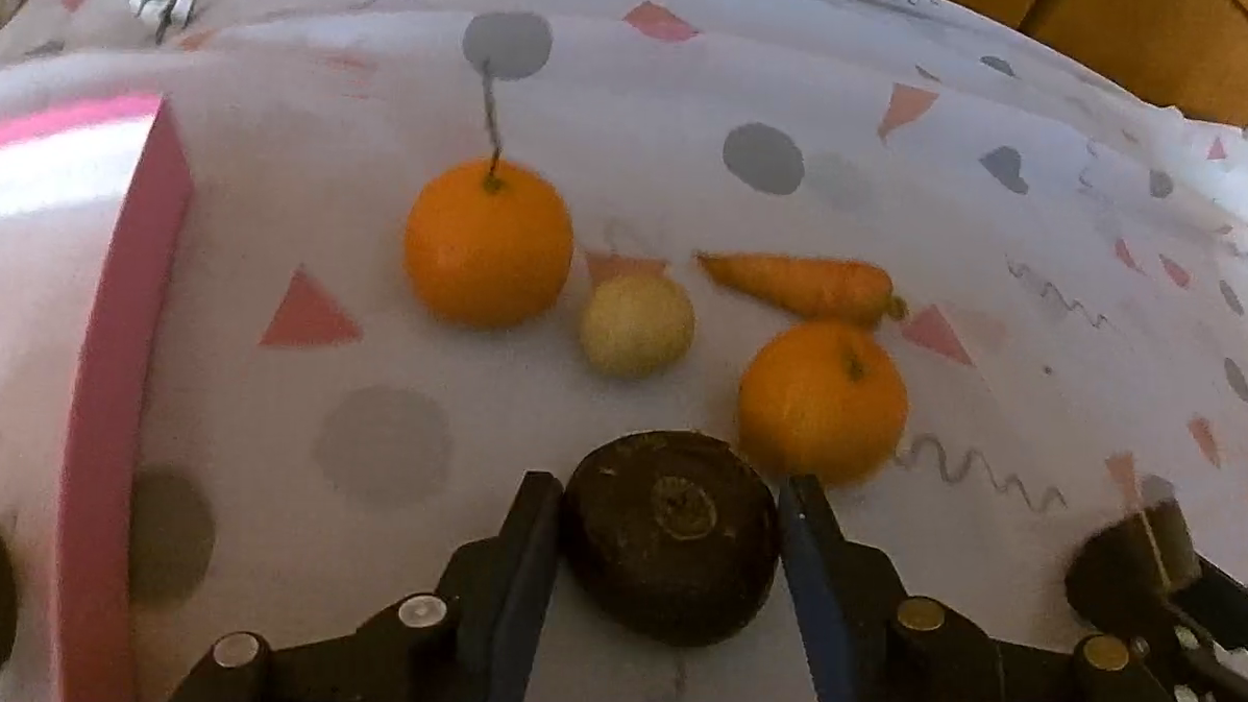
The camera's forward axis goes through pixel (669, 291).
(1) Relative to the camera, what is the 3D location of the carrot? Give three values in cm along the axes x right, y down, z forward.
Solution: [3.8, -0.9, 17.6]
